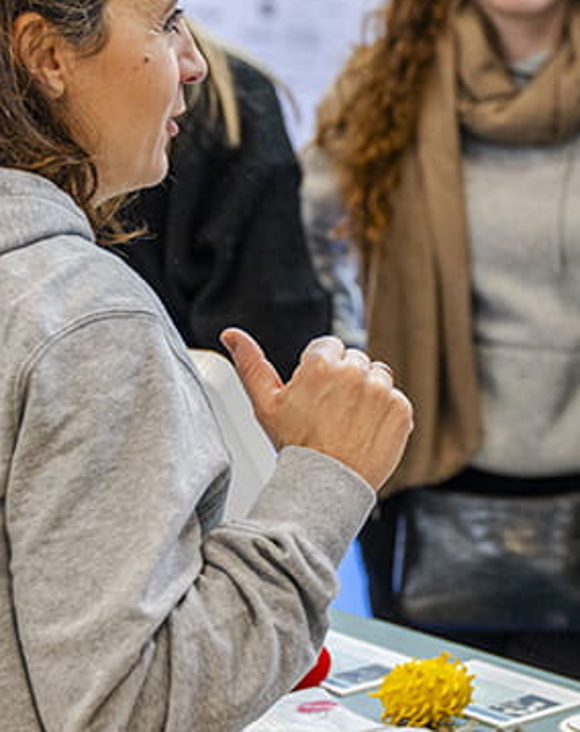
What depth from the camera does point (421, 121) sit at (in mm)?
2658

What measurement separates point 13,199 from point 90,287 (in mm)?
83

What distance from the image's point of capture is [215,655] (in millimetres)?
1127

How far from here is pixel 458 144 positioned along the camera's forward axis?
8.60ft

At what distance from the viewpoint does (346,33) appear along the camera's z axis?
4.57 metres

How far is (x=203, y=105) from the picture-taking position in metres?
2.28

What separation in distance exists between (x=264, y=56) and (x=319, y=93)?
169mm

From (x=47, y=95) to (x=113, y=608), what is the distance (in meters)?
0.37

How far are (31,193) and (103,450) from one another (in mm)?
196

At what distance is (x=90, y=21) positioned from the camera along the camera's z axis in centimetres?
122

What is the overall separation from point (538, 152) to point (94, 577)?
64.9 inches

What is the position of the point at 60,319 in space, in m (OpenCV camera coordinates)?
(-0.14, -0.03, 1.11)

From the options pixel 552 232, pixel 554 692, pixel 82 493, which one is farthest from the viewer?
pixel 552 232

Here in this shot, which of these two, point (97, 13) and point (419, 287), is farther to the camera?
point (419, 287)

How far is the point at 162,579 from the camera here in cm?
110

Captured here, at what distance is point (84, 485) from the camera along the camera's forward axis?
109 cm

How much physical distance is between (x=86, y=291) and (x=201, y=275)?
1182mm

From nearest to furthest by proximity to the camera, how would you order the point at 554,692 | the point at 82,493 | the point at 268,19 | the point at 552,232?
the point at 82,493 → the point at 554,692 → the point at 552,232 → the point at 268,19

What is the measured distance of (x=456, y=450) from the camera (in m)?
2.56

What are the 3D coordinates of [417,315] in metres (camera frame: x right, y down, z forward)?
(0.18, -0.07, 2.61)

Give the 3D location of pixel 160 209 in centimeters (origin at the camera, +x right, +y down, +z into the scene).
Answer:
(-16, -19, 227)

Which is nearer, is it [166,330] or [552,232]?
[166,330]

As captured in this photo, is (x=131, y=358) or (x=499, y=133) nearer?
(x=131, y=358)
